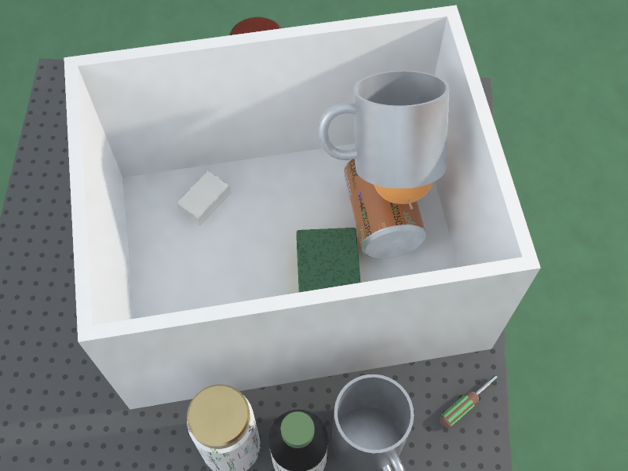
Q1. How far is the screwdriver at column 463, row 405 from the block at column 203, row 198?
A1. 37.8 cm.

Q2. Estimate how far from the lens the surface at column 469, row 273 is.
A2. 72.2 cm.

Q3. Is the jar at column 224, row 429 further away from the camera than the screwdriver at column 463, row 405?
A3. No.

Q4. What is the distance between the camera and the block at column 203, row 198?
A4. 97.9 cm.

